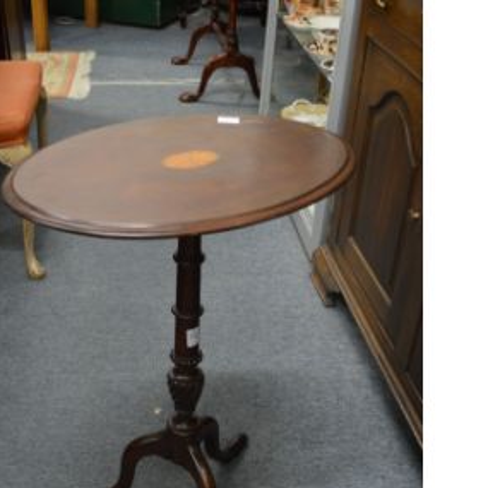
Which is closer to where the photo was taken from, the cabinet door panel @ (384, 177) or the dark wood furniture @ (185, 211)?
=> the dark wood furniture
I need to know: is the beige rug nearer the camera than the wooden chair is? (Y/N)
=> N
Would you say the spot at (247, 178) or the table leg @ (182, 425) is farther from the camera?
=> the table leg @ (182, 425)
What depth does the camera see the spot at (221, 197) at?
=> ~1.51 meters
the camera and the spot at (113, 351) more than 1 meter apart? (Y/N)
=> Y
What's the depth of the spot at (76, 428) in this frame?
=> ~2.15 meters
